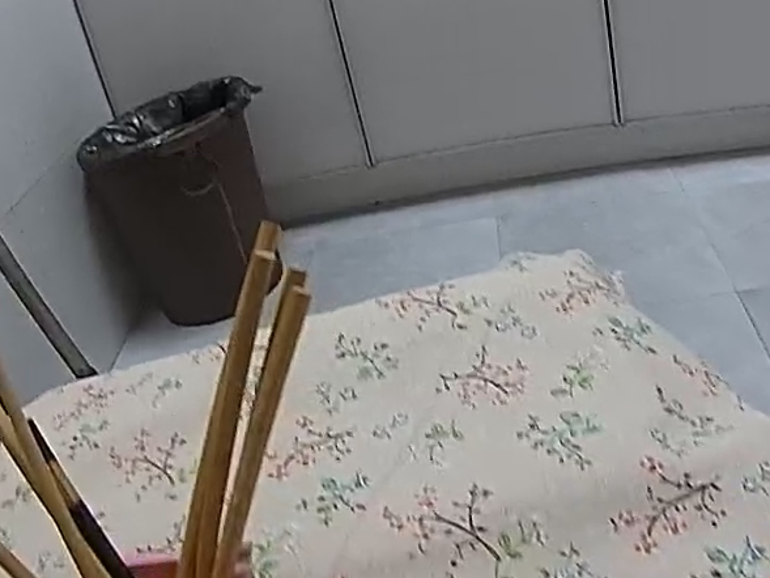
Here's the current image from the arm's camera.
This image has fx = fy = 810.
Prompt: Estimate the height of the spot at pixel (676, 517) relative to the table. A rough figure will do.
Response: It's 0 inches up.

